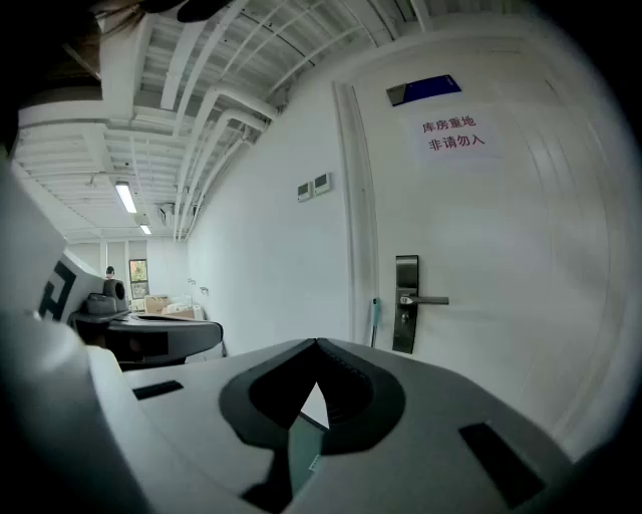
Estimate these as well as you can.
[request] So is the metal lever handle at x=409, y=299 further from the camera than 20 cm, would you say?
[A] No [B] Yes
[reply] B
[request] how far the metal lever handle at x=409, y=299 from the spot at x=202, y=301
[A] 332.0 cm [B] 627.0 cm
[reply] A
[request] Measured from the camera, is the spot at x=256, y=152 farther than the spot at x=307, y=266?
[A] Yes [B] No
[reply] A
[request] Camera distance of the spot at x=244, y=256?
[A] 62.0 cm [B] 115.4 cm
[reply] B
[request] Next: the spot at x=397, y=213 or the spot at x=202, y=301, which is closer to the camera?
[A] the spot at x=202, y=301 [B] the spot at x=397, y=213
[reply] B
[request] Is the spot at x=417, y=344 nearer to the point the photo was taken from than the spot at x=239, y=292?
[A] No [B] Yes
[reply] B
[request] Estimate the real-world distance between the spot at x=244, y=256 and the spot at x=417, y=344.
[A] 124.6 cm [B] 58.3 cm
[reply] A
